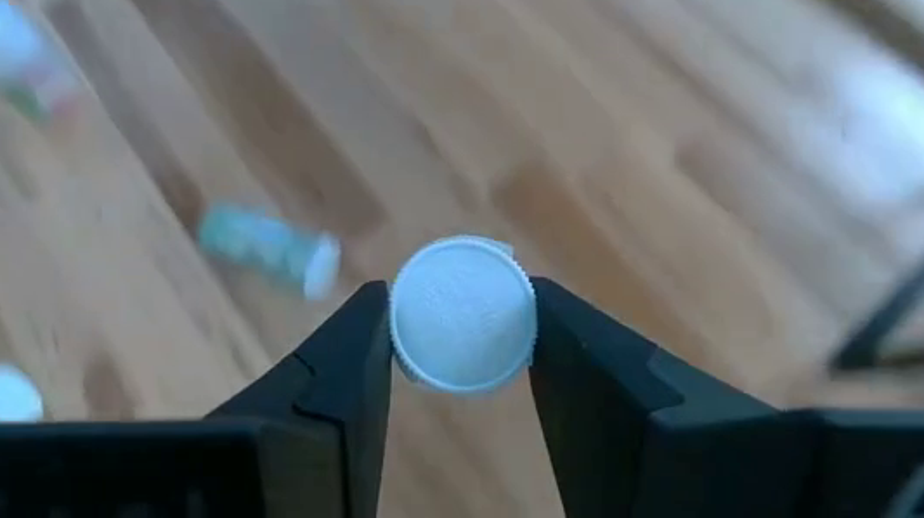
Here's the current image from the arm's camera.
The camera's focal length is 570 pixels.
Question: Please report the distance between the lens and the white cap at (460, 295). Measure in cm. Leave out the unit.
Answer: 9.1

Question: open gripper how much for the white cap at (460, 295)? Measure in cm. Leave out the unit.
Answer: 2.4

